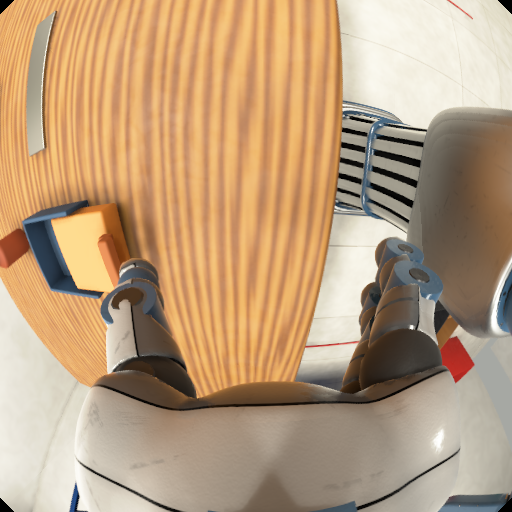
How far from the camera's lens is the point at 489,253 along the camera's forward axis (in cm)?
13.5

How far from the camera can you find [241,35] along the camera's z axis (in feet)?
0.50

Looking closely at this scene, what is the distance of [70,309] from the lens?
1.296 ft

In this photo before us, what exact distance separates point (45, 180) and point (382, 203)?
0.75 metres

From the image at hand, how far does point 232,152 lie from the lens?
9.16 inches

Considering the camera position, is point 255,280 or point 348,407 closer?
point 348,407

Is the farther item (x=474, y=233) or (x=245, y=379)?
(x=245, y=379)

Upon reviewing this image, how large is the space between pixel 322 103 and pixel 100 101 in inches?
11.73

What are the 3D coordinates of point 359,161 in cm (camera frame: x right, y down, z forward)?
(31.4, -28.6, 54.7)

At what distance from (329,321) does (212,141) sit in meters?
1.54

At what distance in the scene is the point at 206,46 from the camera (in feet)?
0.52

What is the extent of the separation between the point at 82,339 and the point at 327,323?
59.96 inches

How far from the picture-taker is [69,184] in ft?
0.79

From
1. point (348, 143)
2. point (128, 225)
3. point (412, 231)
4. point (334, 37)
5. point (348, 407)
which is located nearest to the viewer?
point (348, 407)

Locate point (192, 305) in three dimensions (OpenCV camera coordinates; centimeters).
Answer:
(-11.3, 8.8, 35.8)

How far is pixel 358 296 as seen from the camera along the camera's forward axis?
1.37 m

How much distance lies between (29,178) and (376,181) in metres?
0.81

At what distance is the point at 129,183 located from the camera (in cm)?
24.8

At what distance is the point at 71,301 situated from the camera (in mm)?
378

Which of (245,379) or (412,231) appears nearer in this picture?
(412,231)

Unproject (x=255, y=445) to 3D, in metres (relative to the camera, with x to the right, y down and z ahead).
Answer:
(0.000, 0.027, 0.022)

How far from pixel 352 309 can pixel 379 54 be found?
165.9 centimetres

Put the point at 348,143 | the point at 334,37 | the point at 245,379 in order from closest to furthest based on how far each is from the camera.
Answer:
the point at 334,37 < the point at 245,379 < the point at 348,143
